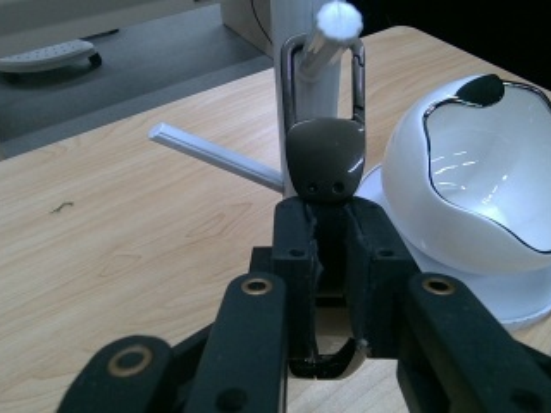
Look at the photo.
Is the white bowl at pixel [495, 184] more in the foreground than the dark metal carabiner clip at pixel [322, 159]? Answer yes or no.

no

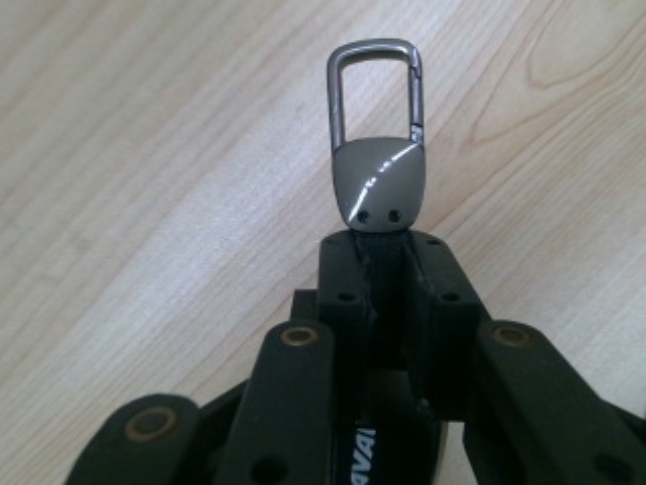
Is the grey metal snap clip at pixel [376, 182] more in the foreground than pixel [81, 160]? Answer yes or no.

yes

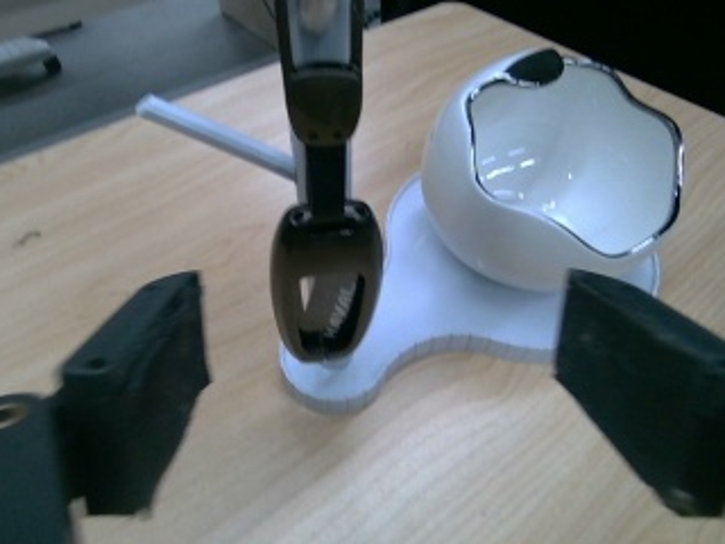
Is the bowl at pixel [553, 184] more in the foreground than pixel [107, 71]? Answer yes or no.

yes

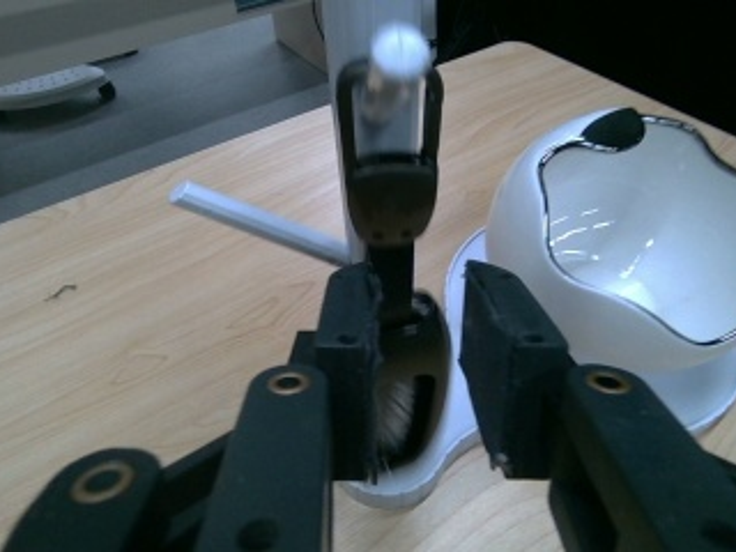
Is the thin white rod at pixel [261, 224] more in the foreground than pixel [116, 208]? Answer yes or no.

yes

